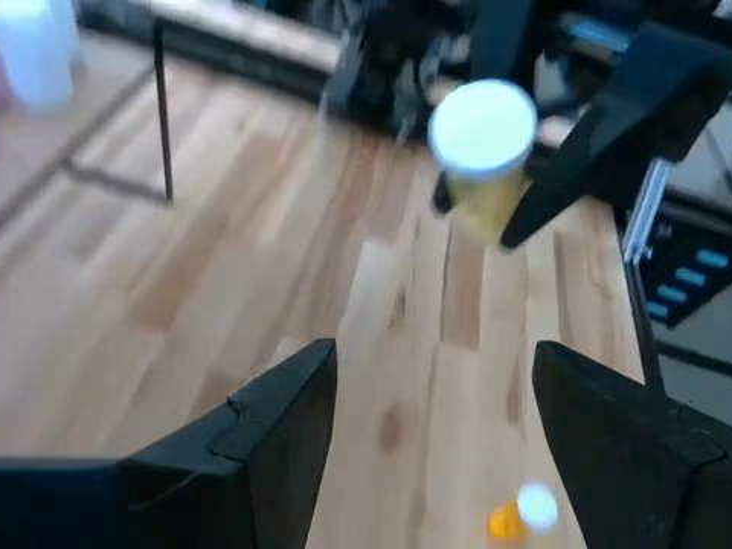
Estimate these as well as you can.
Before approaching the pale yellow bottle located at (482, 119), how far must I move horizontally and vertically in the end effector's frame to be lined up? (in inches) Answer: 0.5 in to the right, then 2.0 in up
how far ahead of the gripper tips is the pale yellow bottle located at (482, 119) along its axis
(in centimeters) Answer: 5.1 cm
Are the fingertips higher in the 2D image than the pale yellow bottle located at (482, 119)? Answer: no
